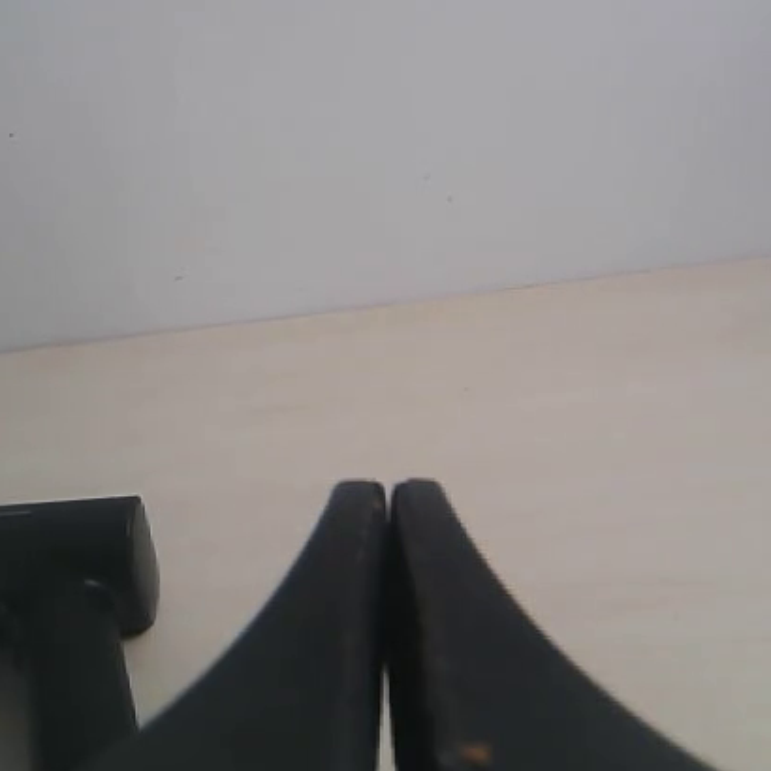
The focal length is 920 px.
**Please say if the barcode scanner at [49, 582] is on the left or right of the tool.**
left

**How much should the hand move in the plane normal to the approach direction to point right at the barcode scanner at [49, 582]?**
left by 13.6 centimeters; down by 17.8 centimeters

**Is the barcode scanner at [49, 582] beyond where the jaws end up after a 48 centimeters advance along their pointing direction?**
no

